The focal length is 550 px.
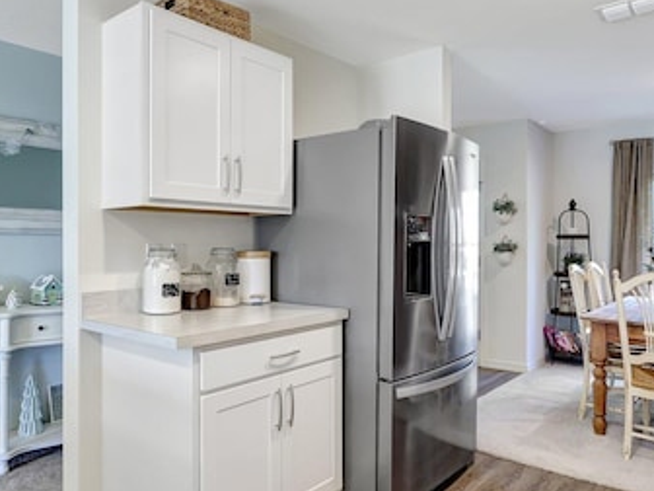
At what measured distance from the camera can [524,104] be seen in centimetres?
499

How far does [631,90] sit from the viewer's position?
458cm

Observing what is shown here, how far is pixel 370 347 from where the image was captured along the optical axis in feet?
8.09

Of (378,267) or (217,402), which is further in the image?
(378,267)

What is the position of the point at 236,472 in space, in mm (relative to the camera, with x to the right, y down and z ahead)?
(-342, 844, 2004)

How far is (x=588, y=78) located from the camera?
4.25 meters

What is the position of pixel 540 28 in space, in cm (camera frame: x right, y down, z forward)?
(121, -125, 326)

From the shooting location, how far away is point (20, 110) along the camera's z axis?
3251mm

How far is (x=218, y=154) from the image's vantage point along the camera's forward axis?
2360 millimetres

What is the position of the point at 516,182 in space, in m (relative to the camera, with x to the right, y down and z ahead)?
(1.88, -0.63, 5.64)

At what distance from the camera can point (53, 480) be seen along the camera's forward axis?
2.81 metres

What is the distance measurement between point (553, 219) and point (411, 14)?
12.8 ft

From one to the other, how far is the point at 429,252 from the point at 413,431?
842mm

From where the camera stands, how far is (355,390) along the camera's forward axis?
2.53 m

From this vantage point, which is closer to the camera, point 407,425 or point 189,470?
point 189,470

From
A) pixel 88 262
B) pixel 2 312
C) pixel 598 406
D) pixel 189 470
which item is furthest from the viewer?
pixel 598 406

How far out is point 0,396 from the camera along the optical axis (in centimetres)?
280

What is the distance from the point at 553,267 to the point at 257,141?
15.3 feet

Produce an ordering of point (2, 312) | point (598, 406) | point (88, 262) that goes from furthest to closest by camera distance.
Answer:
point (598, 406) > point (2, 312) > point (88, 262)

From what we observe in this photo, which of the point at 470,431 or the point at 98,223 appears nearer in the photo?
the point at 98,223

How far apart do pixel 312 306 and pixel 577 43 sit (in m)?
2.39

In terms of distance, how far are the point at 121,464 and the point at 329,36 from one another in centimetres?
255

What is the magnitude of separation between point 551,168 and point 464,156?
3.73 meters
